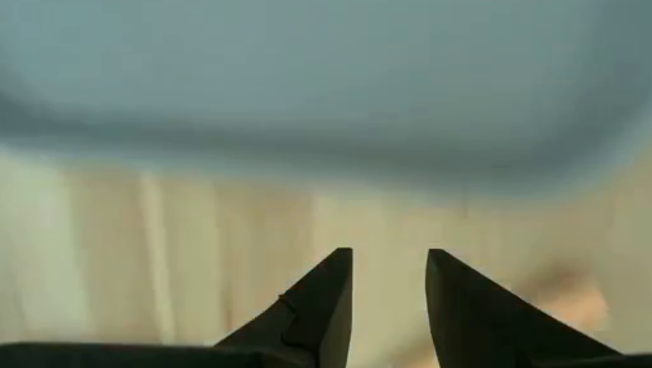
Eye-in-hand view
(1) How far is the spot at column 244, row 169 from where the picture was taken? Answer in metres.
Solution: 0.216 m.
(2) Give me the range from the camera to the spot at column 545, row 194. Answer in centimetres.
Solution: Depth: 18.4 cm.
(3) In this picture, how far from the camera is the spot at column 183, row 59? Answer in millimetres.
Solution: The depth is 213 mm.
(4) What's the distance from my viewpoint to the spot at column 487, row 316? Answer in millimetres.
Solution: It's about 66 mm away.
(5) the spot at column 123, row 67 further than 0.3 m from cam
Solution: no
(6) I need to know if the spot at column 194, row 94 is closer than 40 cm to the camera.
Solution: yes
